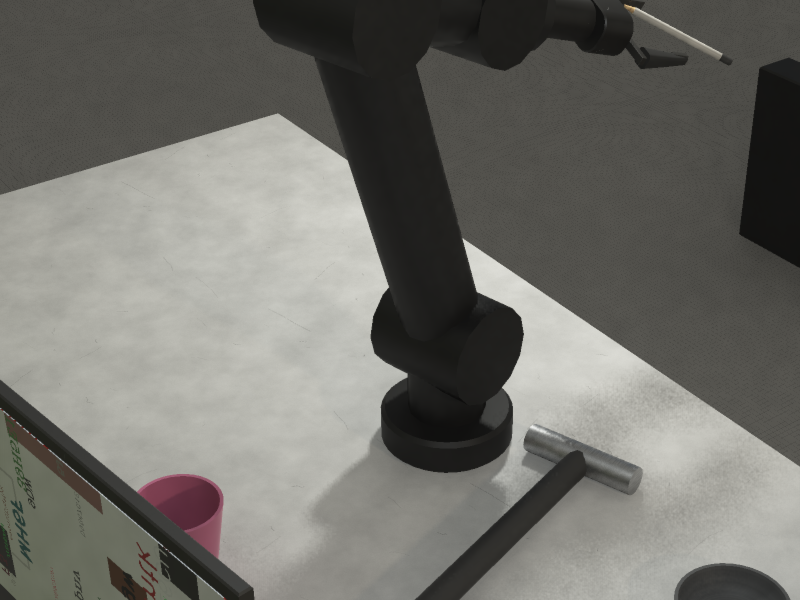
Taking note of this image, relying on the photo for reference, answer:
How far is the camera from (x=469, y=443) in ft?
4.45

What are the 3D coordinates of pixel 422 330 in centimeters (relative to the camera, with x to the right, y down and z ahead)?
(2.0, 2.7, 131.0)

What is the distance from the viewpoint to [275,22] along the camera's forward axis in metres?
1.10

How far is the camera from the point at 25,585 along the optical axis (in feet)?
2.78

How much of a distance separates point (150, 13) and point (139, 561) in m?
4.38

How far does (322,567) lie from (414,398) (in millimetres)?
191

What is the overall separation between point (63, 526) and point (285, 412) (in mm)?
692

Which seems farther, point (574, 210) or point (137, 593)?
point (574, 210)

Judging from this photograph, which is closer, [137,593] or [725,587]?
[137,593]

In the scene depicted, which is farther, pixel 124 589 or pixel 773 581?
pixel 773 581

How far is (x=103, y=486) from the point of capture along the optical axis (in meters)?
0.71

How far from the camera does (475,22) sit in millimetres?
1249

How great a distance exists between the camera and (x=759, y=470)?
1.37 m

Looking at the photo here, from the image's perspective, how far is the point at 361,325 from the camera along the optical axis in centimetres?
158.5

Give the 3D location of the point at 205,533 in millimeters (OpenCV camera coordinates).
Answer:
(-156, 187, 1206)

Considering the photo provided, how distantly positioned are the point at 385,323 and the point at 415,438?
0.358 ft

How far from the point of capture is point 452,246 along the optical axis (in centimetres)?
125.6
